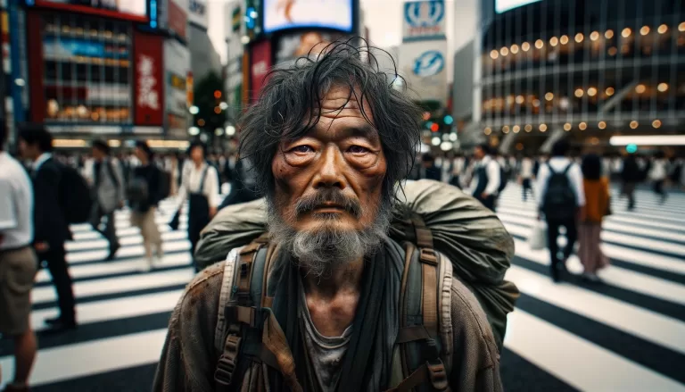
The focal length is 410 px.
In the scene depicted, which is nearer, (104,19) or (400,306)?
(400,306)

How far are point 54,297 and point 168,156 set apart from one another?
19845 mm

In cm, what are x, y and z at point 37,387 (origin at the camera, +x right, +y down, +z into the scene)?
(-237, 149, 317)

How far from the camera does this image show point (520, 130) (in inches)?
1569

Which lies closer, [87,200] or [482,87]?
[87,200]

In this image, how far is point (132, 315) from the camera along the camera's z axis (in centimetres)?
468

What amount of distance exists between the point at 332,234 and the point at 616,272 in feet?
22.2

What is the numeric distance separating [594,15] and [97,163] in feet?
133

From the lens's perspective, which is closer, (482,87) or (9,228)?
(9,228)

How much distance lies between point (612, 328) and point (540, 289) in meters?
1.31

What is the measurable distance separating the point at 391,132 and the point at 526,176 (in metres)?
17.3

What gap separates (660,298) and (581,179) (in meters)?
1.76

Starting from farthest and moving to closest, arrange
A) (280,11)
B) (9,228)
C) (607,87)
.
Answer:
(607,87) > (280,11) > (9,228)

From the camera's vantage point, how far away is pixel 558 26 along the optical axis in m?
36.8

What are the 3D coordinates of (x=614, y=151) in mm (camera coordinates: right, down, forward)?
(23127, -3798, 34750)

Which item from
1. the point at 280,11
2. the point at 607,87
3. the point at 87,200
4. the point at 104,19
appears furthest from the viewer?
the point at 104,19

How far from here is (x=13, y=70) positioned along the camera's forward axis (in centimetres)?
1003

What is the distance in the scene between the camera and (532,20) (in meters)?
38.2

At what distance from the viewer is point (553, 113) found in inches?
1475

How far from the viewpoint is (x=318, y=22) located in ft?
88.5

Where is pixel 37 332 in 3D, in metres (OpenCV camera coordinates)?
(-3.11, 1.39, 4.16)

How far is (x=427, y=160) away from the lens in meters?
7.43

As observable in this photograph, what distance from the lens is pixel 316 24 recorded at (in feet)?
88.7
